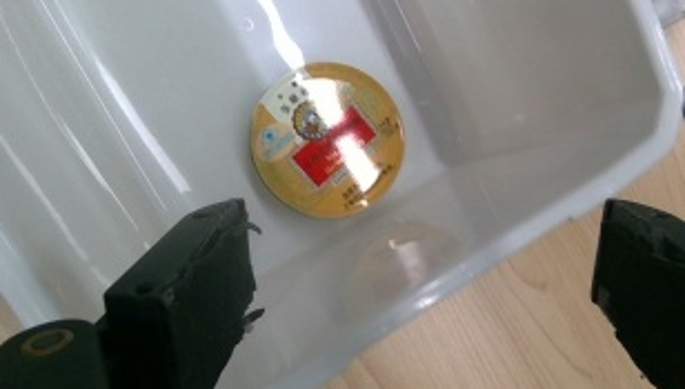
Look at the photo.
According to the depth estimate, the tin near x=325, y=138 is 8.7 inches from the camera.
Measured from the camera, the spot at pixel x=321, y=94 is 8.7 inches away.
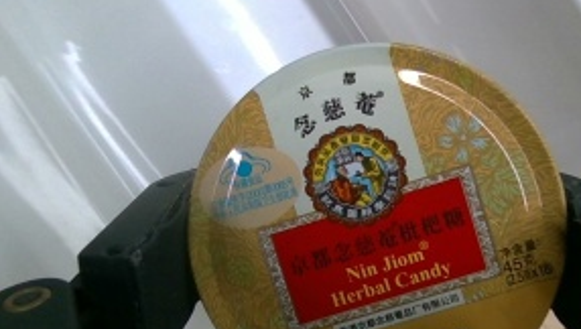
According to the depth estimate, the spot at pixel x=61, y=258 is 8.9 inches from the camera.
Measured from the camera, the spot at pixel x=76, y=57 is 9.1 inches away.
